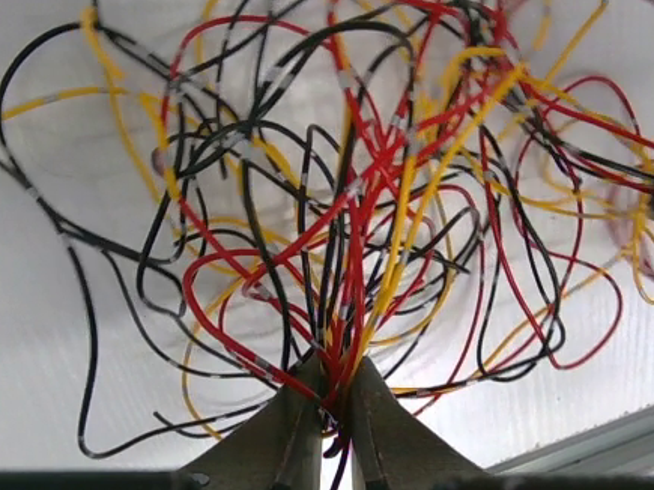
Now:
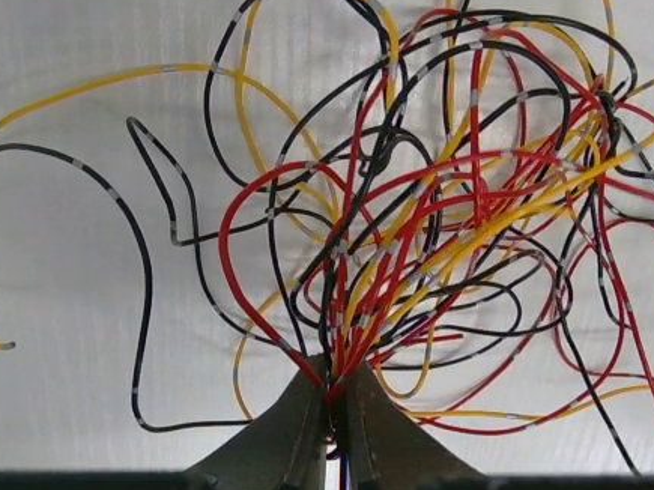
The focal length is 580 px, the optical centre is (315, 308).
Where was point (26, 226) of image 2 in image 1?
out of view
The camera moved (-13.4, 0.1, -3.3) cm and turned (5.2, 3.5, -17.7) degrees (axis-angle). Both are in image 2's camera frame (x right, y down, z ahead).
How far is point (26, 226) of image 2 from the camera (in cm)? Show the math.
Same point in image 1: out of view, so can't triangulate
Depth ≈ 17.0 cm
